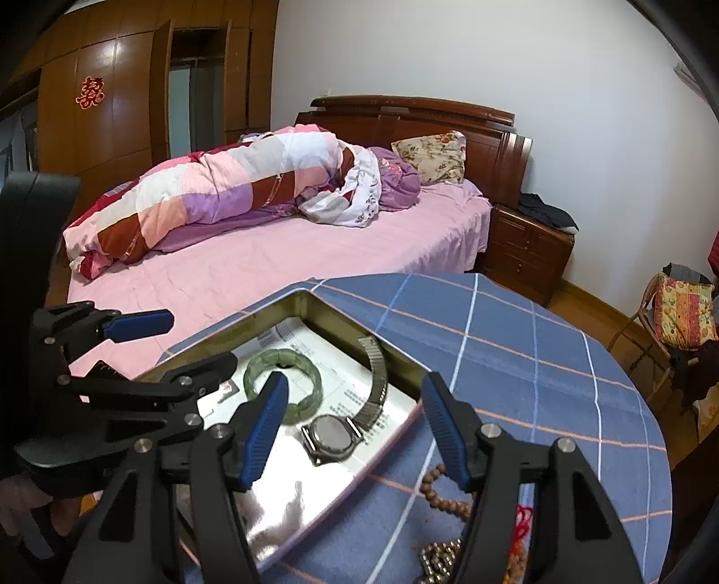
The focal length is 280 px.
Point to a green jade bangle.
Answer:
[309, 368]

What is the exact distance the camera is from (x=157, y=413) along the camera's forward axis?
0.270 ft

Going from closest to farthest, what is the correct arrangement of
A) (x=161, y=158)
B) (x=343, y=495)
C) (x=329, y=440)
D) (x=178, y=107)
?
(x=343, y=495) < (x=329, y=440) < (x=161, y=158) < (x=178, y=107)

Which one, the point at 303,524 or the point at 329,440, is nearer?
the point at 303,524

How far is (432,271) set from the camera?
909mm

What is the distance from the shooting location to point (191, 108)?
222.9 cm

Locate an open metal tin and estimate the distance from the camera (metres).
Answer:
(404, 360), 0.205 metres

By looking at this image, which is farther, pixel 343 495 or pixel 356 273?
pixel 356 273

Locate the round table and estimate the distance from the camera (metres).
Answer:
(539, 360), 0.253 metres

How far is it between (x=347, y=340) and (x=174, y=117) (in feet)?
11.826

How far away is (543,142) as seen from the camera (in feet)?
3.928

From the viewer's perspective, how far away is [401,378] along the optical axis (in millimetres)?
215

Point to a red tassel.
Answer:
(523, 521)

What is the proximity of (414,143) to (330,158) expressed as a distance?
88.1 cm

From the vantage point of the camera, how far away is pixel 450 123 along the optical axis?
4.627 feet

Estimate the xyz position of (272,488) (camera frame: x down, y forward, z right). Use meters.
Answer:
(0.122, 0.151, -0.053)

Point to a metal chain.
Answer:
(437, 559)

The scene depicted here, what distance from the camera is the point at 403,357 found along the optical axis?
0.204 meters

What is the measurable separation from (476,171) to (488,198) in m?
0.182

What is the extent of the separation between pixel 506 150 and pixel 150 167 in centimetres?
283.4

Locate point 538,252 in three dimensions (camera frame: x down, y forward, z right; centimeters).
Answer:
(-30.7, 126.8, 105.2)

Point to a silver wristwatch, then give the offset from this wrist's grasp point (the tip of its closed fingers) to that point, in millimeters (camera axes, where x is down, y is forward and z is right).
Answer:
[335, 434], offset (53, 50, -12)

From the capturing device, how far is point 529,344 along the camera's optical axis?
0.271 meters
